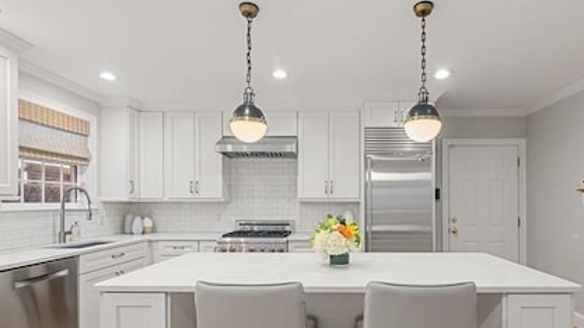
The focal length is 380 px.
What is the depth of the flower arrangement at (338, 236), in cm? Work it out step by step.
Edge pixels: (310, 240), (361, 240)
Physical size ≈ 29.6 cm
Size in pixels = 361 - 310 = 51 px
Distance from the camera = focal length · physical size / size in pixels = 380 · 29.6 / 51 = 220.5 cm
